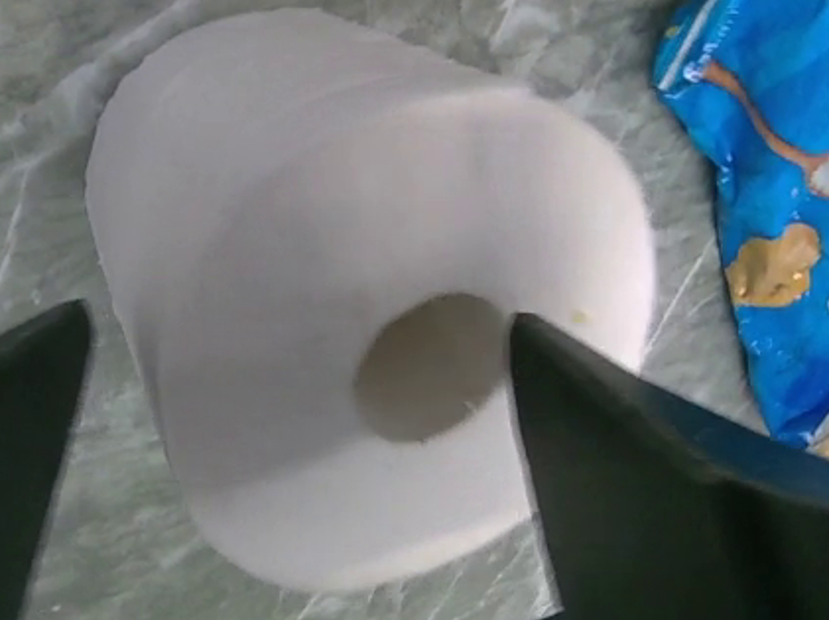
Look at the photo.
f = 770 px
Is the gripper currently to the right of the blue chip bag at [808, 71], so that it must move left? Return a boolean. false
How far must the jaws travel forward to reach the level of the blue chip bag? Roughly is fine. Write numbers in words. eleven centimetres
how far to the white roll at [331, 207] from the fingertips
Roughly is fine. Write numbers in words. three centimetres
